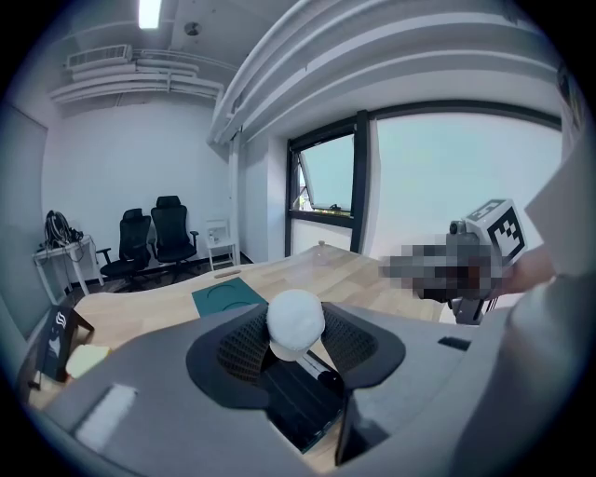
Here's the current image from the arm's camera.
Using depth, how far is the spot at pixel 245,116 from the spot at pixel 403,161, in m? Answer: 1.58 meters
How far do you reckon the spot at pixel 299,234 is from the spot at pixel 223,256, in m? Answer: 1.58 meters
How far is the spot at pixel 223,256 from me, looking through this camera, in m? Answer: 2.38 meters
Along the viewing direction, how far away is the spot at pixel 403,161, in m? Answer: 0.79 meters
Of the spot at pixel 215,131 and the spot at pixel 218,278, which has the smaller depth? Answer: The spot at pixel 218,278
